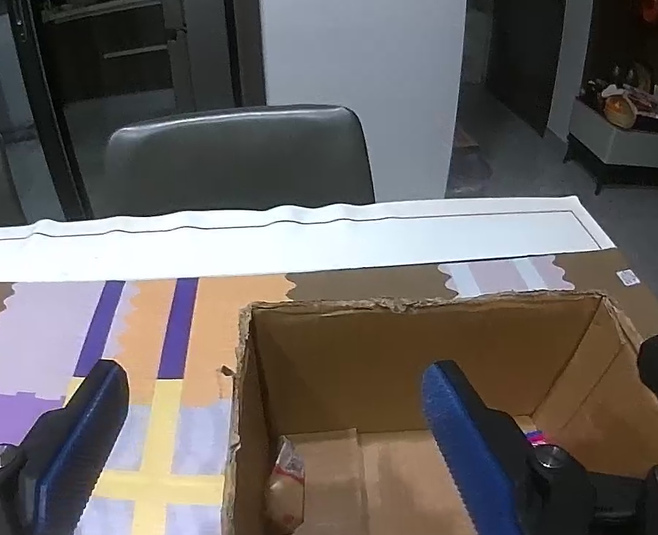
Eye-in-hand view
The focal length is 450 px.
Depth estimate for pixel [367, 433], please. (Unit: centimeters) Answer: approx. 33.8 cm
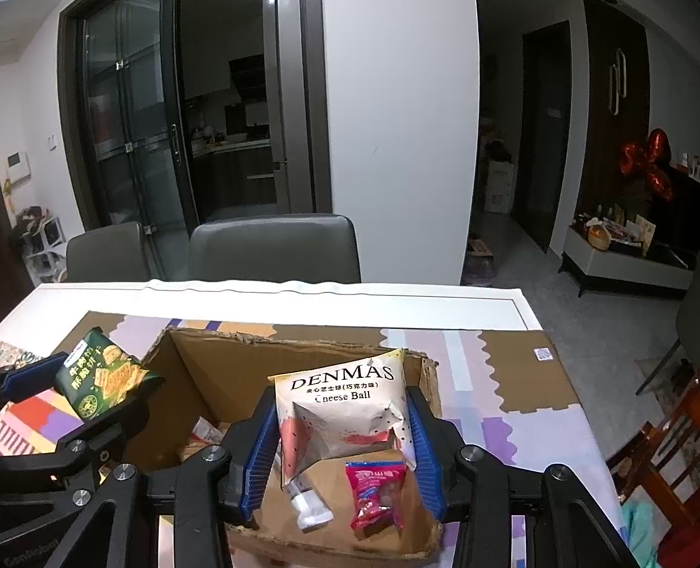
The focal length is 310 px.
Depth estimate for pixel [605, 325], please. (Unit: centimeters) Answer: approx. 154.1 cm
